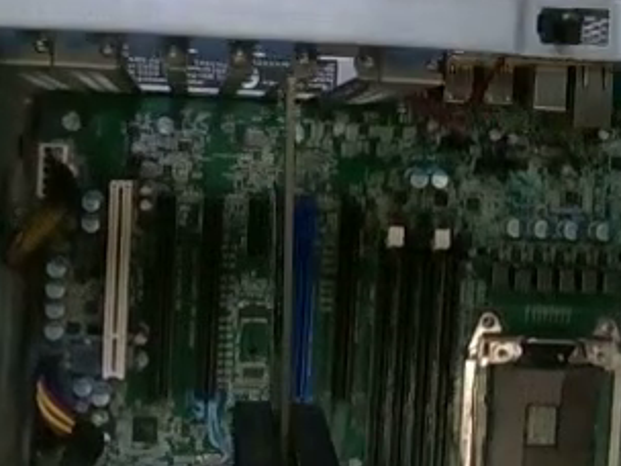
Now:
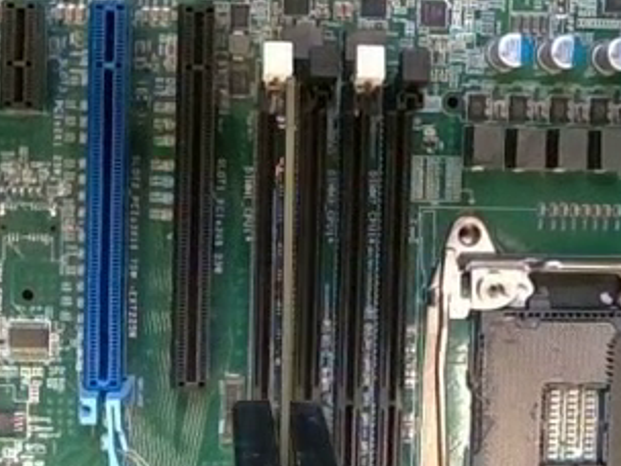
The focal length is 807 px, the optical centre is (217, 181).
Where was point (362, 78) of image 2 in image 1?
[438, 247]
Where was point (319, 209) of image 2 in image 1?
[410, 308]
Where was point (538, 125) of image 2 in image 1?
[526, 265]
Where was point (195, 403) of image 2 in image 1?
[341, 410]
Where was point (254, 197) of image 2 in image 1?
[375, 301]
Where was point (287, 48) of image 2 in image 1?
[401, 231]
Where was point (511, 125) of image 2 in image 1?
[512, 265]
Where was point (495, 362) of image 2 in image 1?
[500, 391]
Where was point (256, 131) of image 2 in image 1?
[377, 266]
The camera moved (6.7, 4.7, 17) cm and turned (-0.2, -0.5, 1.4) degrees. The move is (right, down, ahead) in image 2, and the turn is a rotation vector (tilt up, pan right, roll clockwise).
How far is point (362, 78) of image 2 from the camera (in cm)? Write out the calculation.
Same point in image 1: (438, 247)
Lens distortion: small
Corrected for the turn = (438, 247) rotated by (0.2, 0.5, -1.4) degrees = (447, 239)
Parallax in y = 239 − 78 = 161 px
Pixels from centre = 239 − 181 = 58 px
Depth = (focal length × move down − pixels from centre × move ahead) ÷ parallax = (807 × 4.7 − 58 × 17) ÷ 161 = (3792.9 − 986) ÷ 161 = 2806.9 ÷ 161 = 17.4 cm
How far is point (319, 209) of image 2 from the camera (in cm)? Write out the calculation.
Same point in image 1: (410, 308)
Lens distortion: small
Corrected for the turn = (410, 308) rotated by (0.2, 0.5, -1.4) degrees = (420, 301)
Parallax in x = 420 − 319 = 101 px
Pixels from centre = 420 − 217 = 203 px
Depth = (focal length × move right − pixels from centre × move ahead) ÷ parallax = (807 × 6.7 − 203 × 17) ÷ 101 = (5406.9 − 3451) ÷ 101 = 1955.9 ÷ 101 = 19.4 cm
